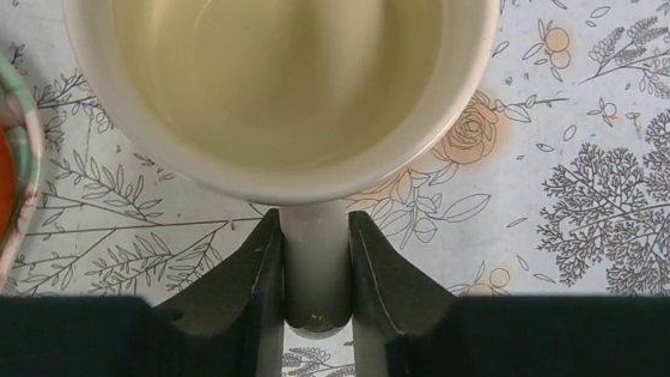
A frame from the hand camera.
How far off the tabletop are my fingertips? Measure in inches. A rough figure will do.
around 2 inches
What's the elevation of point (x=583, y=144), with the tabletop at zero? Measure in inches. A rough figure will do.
around 0 inches
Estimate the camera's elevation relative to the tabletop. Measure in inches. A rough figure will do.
around 8 inches
